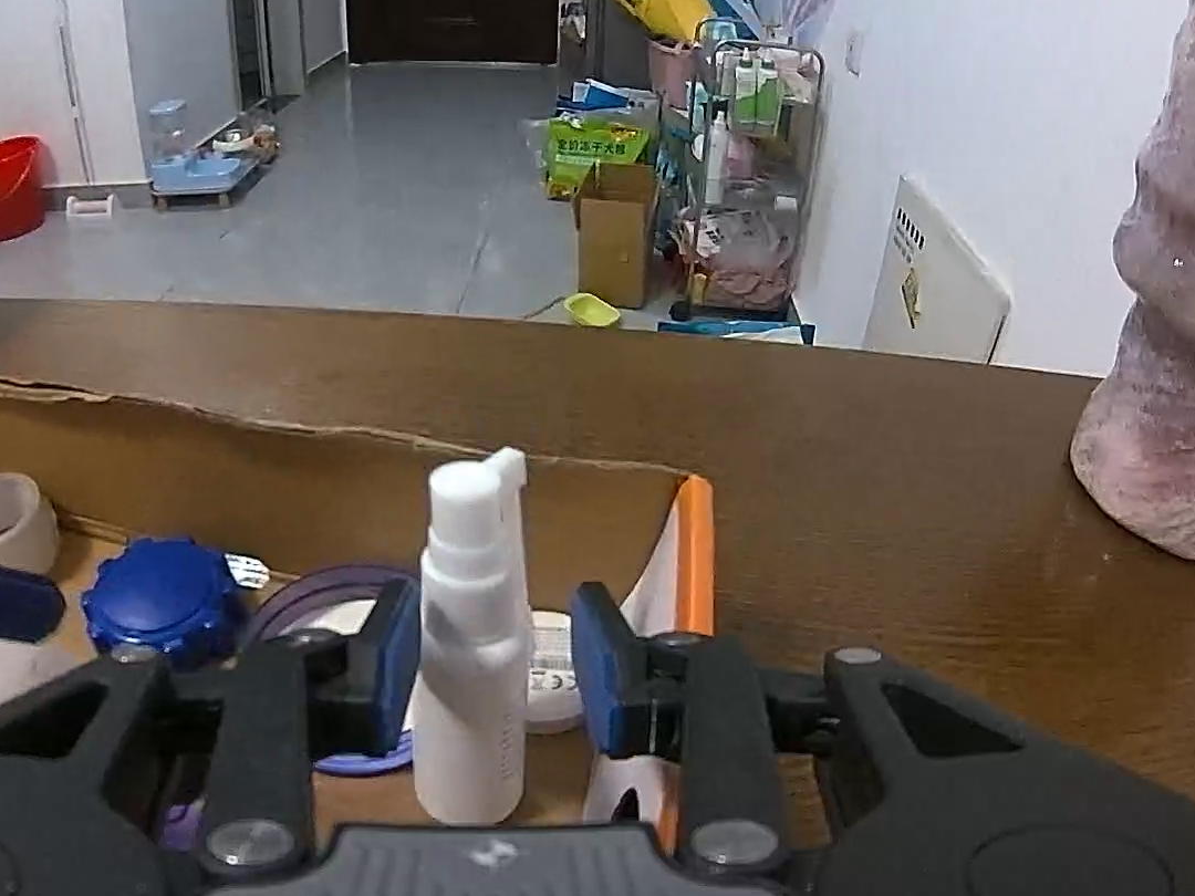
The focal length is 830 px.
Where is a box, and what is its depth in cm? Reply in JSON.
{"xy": [614, 205], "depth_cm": 189.7}
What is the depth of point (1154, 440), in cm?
26.5
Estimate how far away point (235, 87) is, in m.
3.179
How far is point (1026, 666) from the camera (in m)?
0.234
